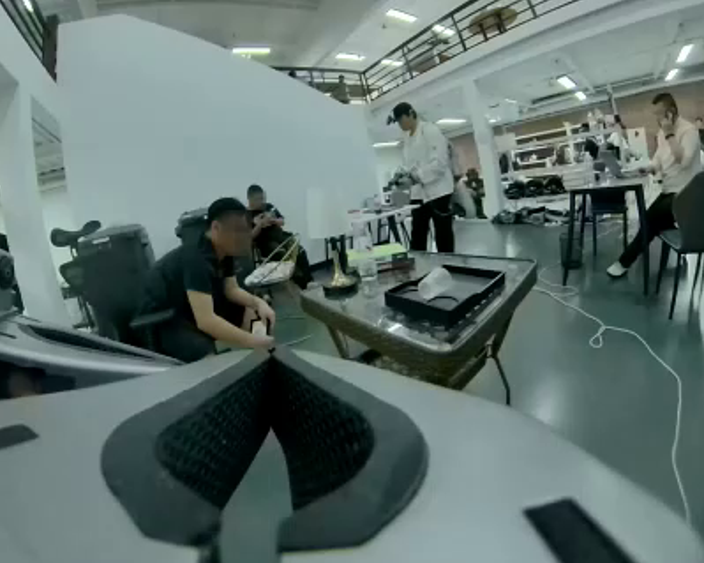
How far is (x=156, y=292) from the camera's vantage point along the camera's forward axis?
1092 mm

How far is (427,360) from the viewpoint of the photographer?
0.59 metres

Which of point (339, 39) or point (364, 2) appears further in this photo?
point (339, 39)

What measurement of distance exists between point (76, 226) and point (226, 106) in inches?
81.07

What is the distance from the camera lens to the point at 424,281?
74.1 cm

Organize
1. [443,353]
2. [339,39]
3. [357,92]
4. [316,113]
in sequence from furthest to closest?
[357,92] → [339,39] → [316,113] → [443,353]

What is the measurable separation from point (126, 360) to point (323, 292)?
899mm

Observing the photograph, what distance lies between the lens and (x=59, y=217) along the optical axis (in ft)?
6.96

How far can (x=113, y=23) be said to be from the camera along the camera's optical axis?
123.2 centimetres

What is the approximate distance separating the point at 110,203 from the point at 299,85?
2.74 metres

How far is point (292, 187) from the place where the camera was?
2.98 meters

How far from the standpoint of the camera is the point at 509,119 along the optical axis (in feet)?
12.13

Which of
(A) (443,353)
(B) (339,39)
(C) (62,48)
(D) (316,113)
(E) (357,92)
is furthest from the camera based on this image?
(E) (357,92)

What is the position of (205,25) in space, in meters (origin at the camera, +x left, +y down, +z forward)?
(2.545, -4.947, 3.141)

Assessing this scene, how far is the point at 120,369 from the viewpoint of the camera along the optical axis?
80 millimetres

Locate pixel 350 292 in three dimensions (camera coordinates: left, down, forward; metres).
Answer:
(0.005, 0.037, 0.960)

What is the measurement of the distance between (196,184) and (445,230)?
2478 mm

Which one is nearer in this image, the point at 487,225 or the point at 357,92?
the point at 487,225

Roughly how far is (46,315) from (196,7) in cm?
582.3

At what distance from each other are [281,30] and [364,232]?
555.7 centimetres

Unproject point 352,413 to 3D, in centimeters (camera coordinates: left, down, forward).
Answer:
(-0.1, 3.8, 7.7)

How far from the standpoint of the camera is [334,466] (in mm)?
83

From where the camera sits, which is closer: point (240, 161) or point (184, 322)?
point (184, 322)
